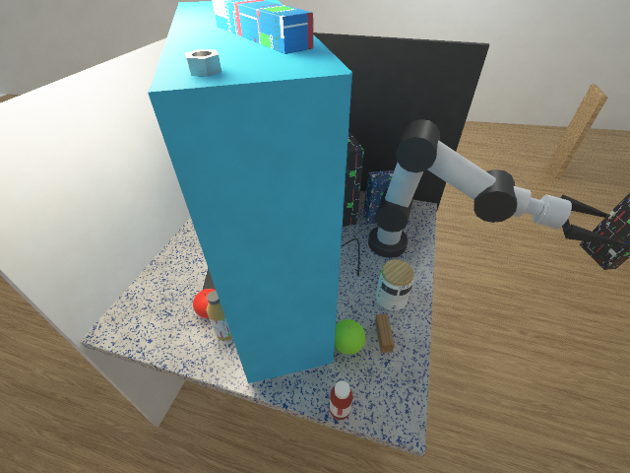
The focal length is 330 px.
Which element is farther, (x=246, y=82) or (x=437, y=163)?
(x=437, y=163)

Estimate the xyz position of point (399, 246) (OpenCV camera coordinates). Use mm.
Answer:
(262, 32, 1022)

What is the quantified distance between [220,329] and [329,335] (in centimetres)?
28.0

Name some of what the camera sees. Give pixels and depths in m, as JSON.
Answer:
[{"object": "block", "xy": [384, 333], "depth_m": 0.804}, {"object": "jar", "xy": [395, 285], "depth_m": 0.821}, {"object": "nut", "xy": [203, 63], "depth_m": 0.333}, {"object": "box", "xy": [267, 24], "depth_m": 0.402}]

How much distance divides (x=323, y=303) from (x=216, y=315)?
0.293 m

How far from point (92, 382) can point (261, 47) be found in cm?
154.1

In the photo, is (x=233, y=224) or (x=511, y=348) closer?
(x=233, y=224)

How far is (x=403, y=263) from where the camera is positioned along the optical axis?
33.81 inches

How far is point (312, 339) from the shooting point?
0.689m

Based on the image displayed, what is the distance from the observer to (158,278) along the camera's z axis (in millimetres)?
982

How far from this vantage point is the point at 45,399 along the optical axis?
1.325m

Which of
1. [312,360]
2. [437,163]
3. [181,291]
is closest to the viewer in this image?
[312,360]

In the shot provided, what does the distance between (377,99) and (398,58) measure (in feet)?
0.426

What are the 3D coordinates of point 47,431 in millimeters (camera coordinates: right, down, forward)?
(-1010, 735, 1241)

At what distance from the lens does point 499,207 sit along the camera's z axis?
803mm

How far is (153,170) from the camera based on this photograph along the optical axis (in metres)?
0.965

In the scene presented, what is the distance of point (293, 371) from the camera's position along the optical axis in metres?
0.768

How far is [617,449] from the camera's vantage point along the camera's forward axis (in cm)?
118.4
